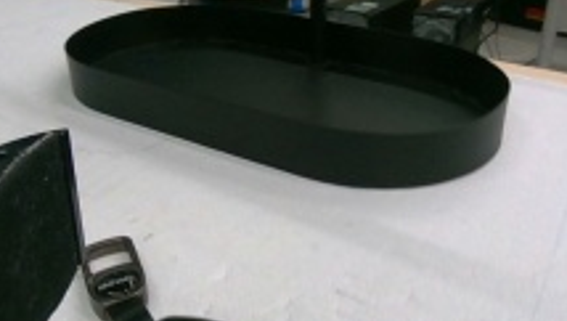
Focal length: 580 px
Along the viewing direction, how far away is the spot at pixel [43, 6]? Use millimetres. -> 603 millimetres
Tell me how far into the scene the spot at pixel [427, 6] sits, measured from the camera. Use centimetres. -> 185.7 centimetres
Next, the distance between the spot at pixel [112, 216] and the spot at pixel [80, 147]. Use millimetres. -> 75 millimetres
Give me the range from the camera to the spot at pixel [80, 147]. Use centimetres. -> 32.0 centimetres
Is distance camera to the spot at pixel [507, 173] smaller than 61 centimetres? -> Yes
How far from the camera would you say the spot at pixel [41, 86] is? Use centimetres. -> 40.1 centimetres
